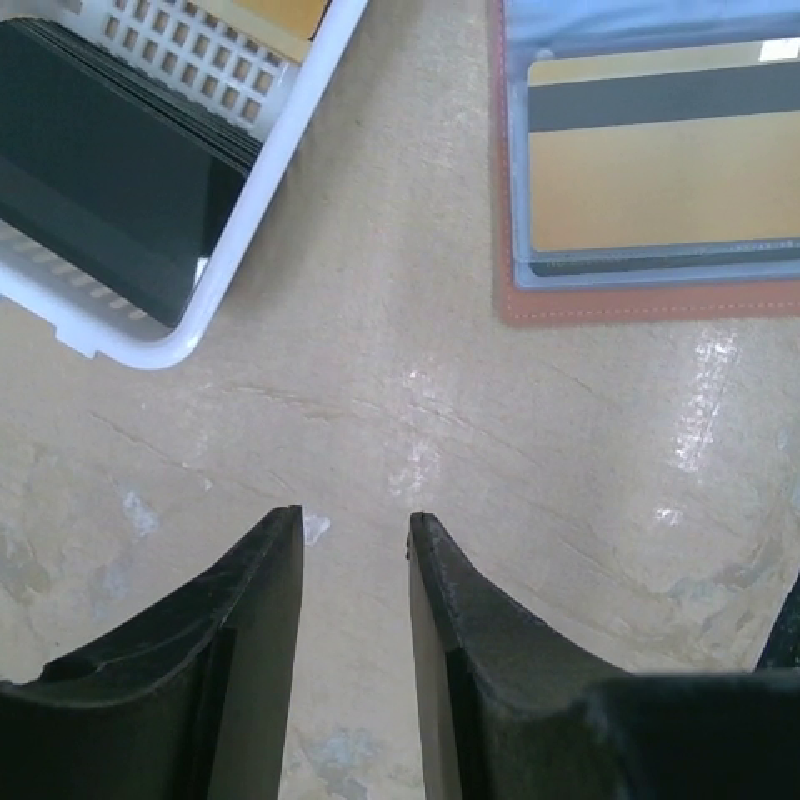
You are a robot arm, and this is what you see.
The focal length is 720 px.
Under 8 centimetres from my fingertips to the white tray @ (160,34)? Return a boolean.
false
